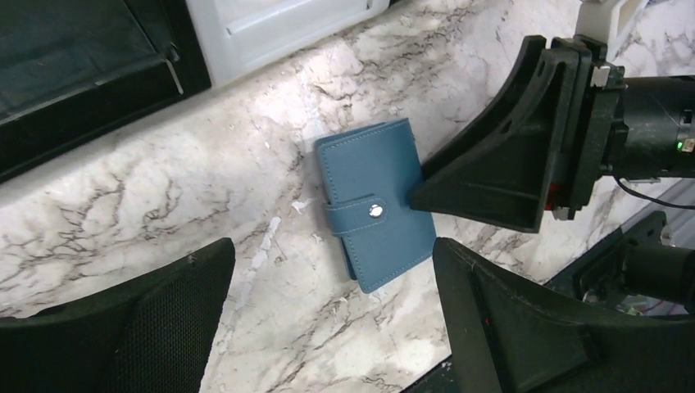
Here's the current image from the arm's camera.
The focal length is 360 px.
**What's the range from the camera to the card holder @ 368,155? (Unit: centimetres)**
23.4

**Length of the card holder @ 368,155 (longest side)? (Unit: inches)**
4.1

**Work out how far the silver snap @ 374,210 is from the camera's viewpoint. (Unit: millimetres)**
236

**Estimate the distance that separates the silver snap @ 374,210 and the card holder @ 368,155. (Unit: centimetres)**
3.6

